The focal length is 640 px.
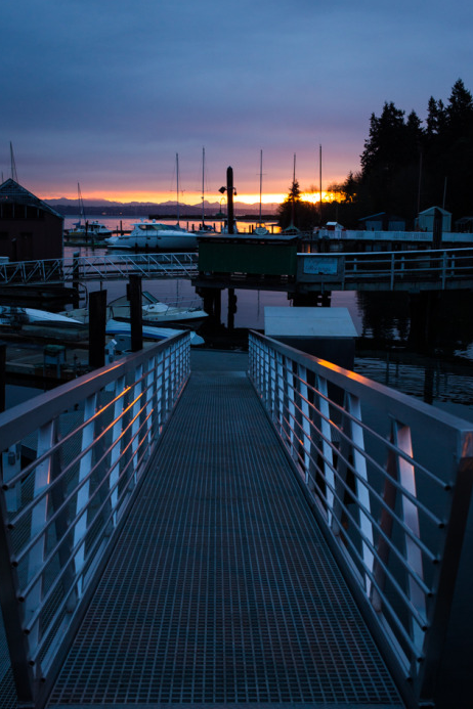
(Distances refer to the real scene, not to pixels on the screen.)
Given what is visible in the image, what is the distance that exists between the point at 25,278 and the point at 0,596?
3576 cm

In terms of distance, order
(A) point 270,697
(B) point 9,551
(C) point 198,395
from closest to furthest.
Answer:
(B) point 9,551, (A) point 270,697, (C) point 198,395

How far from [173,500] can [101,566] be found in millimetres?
1222

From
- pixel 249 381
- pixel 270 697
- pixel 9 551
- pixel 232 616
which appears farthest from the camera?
pixel 249 381

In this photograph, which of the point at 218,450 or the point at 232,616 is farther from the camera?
the point at 218,450

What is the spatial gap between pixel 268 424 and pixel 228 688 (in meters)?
5.30

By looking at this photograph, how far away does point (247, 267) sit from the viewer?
99.8 ft

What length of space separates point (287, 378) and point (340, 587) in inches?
141

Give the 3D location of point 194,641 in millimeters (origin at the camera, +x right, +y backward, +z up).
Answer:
(-190, -2843, -1288)

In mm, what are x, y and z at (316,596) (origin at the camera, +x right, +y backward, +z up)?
(409, -3235, -1234)

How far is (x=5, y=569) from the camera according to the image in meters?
2.07

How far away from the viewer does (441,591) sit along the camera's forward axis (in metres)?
2.10

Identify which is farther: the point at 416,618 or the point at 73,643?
the point at 73,643

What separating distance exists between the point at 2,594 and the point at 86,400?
4.97 ft

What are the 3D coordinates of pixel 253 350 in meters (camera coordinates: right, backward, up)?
(0.33, -12.60, 0.08)

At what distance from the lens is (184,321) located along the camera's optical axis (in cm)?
3061

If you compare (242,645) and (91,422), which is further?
(91,422)

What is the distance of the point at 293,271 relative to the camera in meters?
28.9

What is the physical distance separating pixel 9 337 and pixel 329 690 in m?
21.7

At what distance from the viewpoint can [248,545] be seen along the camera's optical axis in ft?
12.8

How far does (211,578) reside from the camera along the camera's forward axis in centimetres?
343

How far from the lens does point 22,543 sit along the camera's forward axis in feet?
17.9

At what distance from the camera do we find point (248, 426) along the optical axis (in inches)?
300
